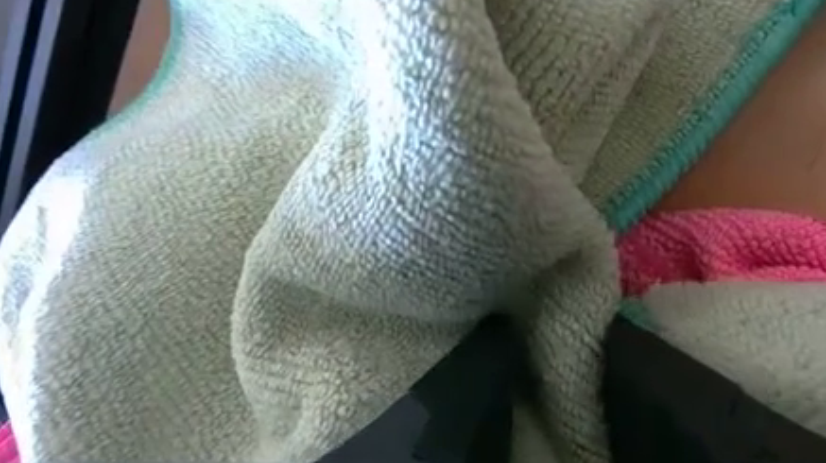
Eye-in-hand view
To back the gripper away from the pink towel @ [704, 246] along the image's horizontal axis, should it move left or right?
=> left
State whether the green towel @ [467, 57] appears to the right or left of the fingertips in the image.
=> left
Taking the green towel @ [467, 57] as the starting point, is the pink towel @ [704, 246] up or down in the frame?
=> down
